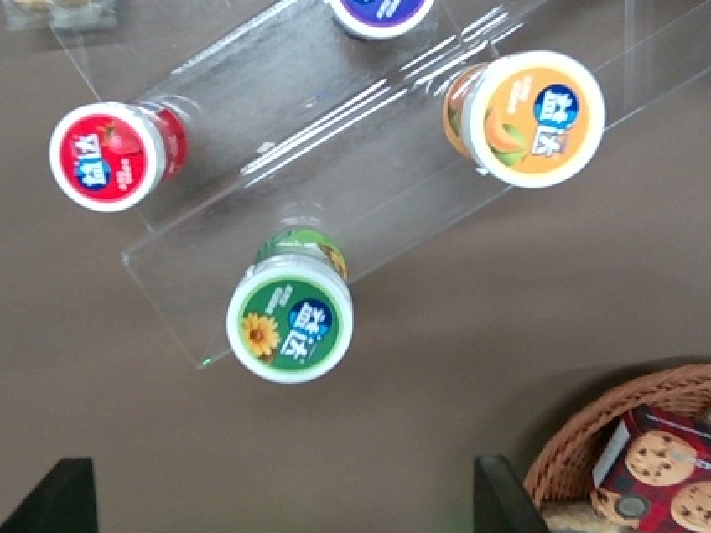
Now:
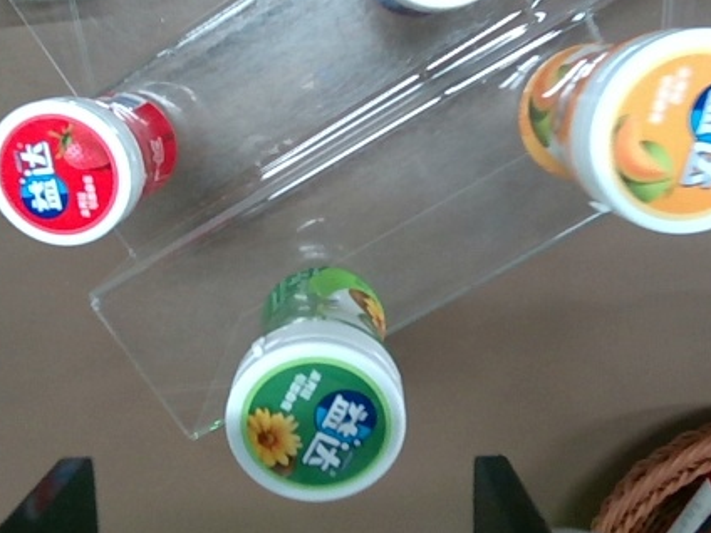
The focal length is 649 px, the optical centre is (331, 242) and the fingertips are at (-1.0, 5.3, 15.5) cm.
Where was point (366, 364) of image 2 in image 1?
[325, 281]
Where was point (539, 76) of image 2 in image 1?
[454, 85]
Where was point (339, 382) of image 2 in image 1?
[306, 293]
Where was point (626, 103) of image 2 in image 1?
[491, 99]
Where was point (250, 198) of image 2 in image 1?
[245, 178]
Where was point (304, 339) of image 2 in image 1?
[281, 264]
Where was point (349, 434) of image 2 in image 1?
[313, 332]
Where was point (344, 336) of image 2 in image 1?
[311, 263]
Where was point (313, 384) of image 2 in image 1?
[288, 295]
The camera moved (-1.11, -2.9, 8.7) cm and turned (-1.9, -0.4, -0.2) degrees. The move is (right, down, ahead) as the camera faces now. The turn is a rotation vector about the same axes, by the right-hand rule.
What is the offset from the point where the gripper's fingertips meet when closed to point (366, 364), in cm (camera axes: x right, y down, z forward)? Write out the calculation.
Match in image 1: (325, 281)
Lens distortion: small
With the camera's turn undone = (325, 281) rotated by (1.9, 0.4, 0.2) degrees = (329, 259)
Shift in y = 259 - 364 = -105 px
Pixels from centre = 259 - 242 = 17 px
Depth = (focal length · move down - pixels from centre · move ahead) / shift = (649 · (-2.9) - 17 · 8.7) / (-105) = (-1882.1 - 147.9) / (-105) = -2030 / (-105) = 19.3 cm
Right of the camera = (x - centre x) · depth / focal length = (366 - 331) · 19.3 / 649 = 1.0 cm
Down from the camera = (y - centre y) · depth / focal length = (364 - 242) · 19.3 / 649 = 3.6 cm
Offset = (right, down, depth) - fingertips = (1.0, 3.6, 19.3) - (-1.0, 5.3, 15.5) = (2.0, -1.7, 3.8) cm
Would the fingertips close on that exact spot? no
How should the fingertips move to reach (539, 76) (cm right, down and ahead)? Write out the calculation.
Match in image 1: (454, 85)
Lens distortion: small
With the camera's turn undone = (454, 85) rotated by (1.9, 0.4, 0.2) degrees = (460, 62)
Shift in x = 460 - 539 = -79 px
Pixels from centre = 460 - 331 = 129 px
Depth = (focal length · move right - pixels from centre · move ahead) / shift = (649 · (-1.11) - 129 · 8.7) / (-79) = (-720.39 - 1122.3) / (-79) = -1842.69 / (-79) = 23.3 cm
Right of the camera = (x - centre x) · depth / focal length = (539 - 331) · 23.3 / 649 = 7.5 cm
Down from the camera = (y - centre y) · depth / focal length = (76 - 242) · 23.3 / 649 = -6.0 cm
Offset = (right, down, depth) - fingertips = (7.5, -6.0, 23.3) - (-1.0, 5.3, 15.5) = (8.5, -11.3, 7.8) cm
Would the fingertips close on that exact spot? no
